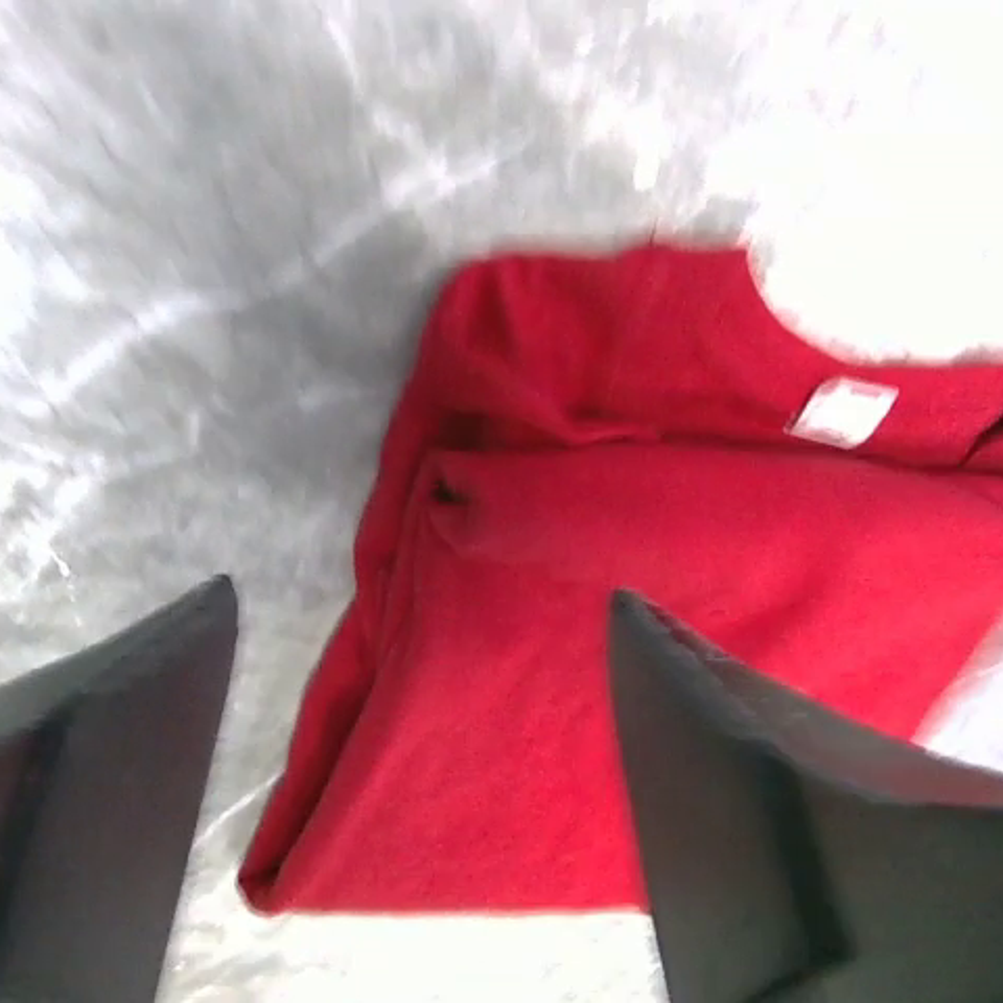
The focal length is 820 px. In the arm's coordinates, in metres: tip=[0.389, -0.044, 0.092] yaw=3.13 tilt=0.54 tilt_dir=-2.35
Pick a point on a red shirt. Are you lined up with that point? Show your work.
Red shirt: pixel (588, 439)
Spot straight below the gripper: (317, 437)
Gap right in the image ≈ 0.064 m
Gap up in the image ≈ 0.001 m
Image right, in the arm's axes = (cos(yaw), sin(yaw)) = (cos(3.13), sin(3.13)) = (-1.000, 0.012)
Image up, in the arm's axes = (-sin(yaw), cos(yaw)) = (-0.012, -1.000)
Move = gap right × image right + gap up × image up = 0.064 × (-1.000, 0.012) + 0.001 × (-0.012, -1.000) = (-0.064, 0.000) m
Goal = tip + move = (0.389, -0.044) + (-0.064, 0.000) = (0.325, -0.044) m
Distance to move = √((-0.064)² + 0.000²) = 0.064 m
Lined up (within 0.02 m)? 0.064 ≥ 0.02, so no
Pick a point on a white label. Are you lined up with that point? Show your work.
White label: pixel (847, 408)
Spot straight below the gripper: (317, 437)
Gap right in the image ≈ 0.169 m
Gap up in the image ≈ -0.011 m, ignoring height (the point only appears above the landing spot because of the viewpoint)
Image right, in the arm's axes = (cos(yaw), sin(yaw)) = (cos(3.13), sin(3.13)) = (-1.000, 0.012)
Image up, in the arm's axes = (-sin(yaw), cos(yaw)) = (-0.012, -1.000)
Move = gap right × image right + gap up × image up = 0.169 × (-1.000, 0.012) + (-0.011) × (-0.012, -1.000) = (-0.169, 0.013) m
Goal = tip + move = (0.389, -0.044) + (-0.169, 0.013) = (0.220, -0.031) m
Distance to move = √((-0.169)² + 0.013²) = 0.169 m
Lined up (within 0.02 m)? 0.169 ≥ 0.02, so no
